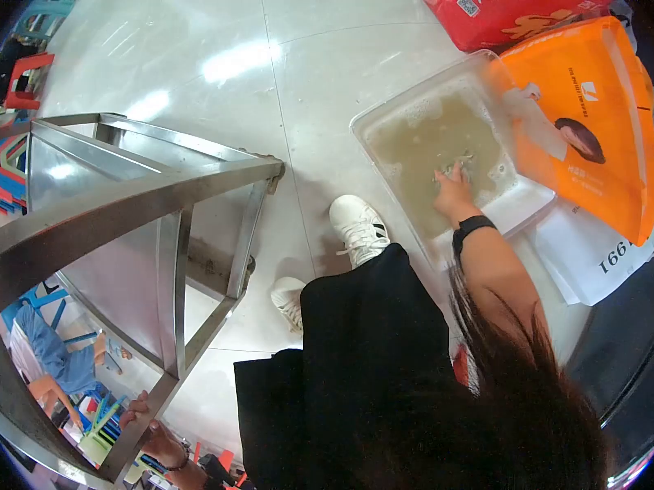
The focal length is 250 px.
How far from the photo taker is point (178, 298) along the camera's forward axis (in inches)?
8.55

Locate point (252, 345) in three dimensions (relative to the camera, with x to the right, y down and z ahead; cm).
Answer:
(-22.5, 30.2, 69.3)

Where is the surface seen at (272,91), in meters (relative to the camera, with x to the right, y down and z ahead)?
(-0.119, -0.330, 0.462)

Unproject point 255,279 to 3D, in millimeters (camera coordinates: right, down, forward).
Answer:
(-183, 89, 626)

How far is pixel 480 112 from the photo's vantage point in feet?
1.282

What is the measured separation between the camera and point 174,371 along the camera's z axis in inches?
10.41

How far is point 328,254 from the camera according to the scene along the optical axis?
581mm

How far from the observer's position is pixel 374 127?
1.419 feet

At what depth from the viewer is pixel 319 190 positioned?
526 millimetres

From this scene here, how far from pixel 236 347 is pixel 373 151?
0.661m

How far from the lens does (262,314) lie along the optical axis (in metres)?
0.655

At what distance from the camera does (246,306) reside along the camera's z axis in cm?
66.1

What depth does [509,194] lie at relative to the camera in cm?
42.5

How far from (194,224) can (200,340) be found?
0.861ft

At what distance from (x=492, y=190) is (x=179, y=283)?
1.873ft

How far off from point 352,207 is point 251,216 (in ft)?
0.634
